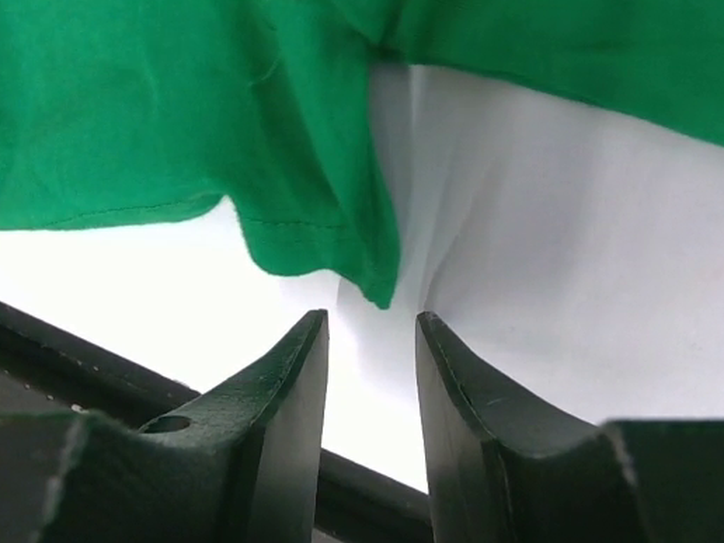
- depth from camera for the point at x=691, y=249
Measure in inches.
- 5.3 inches.
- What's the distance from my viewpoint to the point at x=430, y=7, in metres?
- 0.133 metres.
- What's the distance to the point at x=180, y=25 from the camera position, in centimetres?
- 16.3 centimetres.
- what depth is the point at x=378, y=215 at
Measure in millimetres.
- 159 millimetres.
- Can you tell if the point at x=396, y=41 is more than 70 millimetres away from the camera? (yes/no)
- Yes.
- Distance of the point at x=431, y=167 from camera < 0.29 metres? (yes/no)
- Yes.
